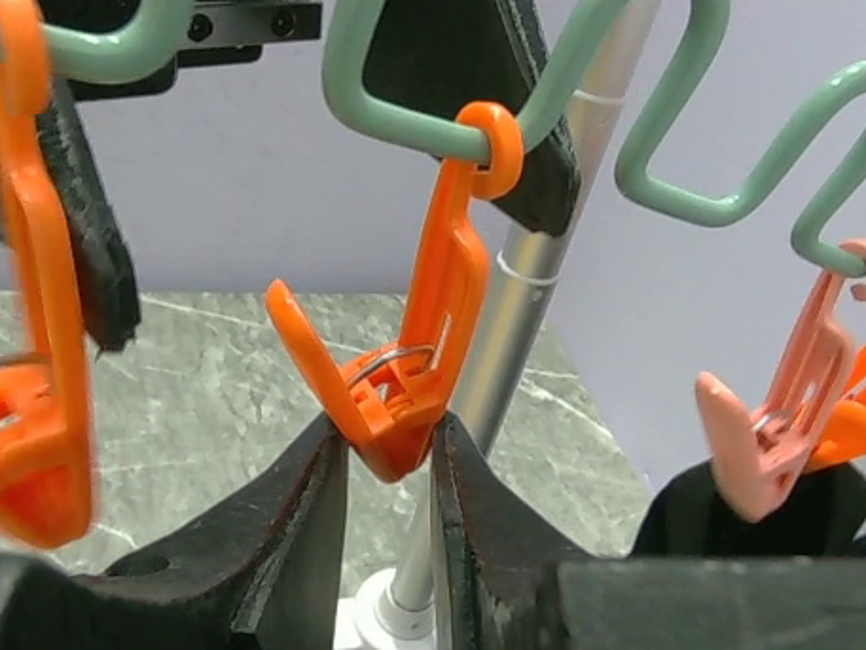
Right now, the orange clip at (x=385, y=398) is 0.026m from the gripper tips.
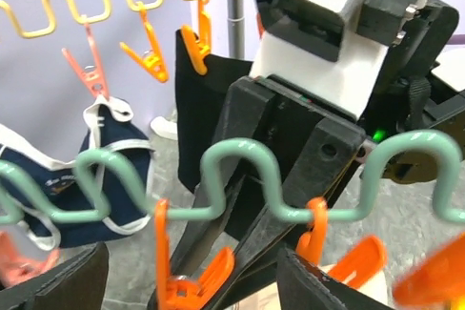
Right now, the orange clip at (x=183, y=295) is 0.032m from the gripper tips.
